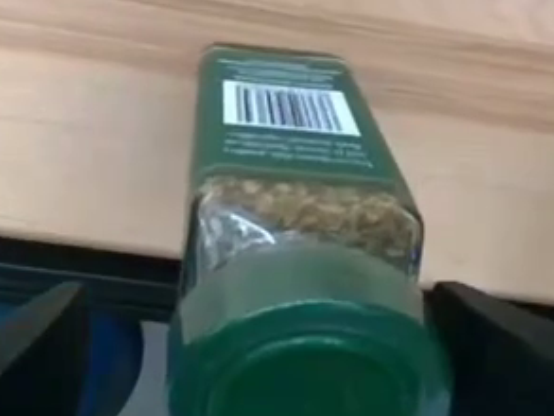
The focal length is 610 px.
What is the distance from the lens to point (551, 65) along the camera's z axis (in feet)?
0.633

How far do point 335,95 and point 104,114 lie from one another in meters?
0.078

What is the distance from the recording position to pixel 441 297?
107mm

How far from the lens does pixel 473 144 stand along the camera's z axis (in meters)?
0.208

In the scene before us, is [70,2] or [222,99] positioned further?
[70,2]

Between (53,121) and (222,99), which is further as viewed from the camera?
(53,121)

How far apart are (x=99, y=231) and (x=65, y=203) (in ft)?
0.054

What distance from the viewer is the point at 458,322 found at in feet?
0.329

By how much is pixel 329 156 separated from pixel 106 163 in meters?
0.102

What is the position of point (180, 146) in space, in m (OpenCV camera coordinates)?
(-0.032, -0.020, 0.200)

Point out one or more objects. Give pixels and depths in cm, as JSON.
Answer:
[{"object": "green-lidded jar", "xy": [299, 239], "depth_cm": 10.7}, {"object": "lid", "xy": [309, 390], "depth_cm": 9.4}]

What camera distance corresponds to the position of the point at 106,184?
206 millimetres

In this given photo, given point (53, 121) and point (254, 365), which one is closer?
point (254, 365)

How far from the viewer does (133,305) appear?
23.3 centimetres

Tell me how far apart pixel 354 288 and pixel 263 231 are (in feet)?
0.072

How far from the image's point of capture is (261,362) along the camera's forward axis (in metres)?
0.091

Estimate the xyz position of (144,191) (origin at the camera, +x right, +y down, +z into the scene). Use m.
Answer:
(-0.046, -0.006, 0.210)

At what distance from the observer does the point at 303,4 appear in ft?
0.576
